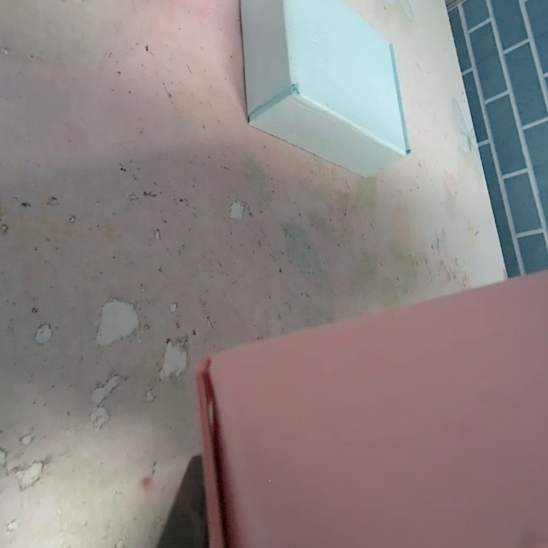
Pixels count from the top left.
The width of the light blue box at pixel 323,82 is 16.5 cm.
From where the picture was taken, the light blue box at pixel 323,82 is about 26.8 cm away.
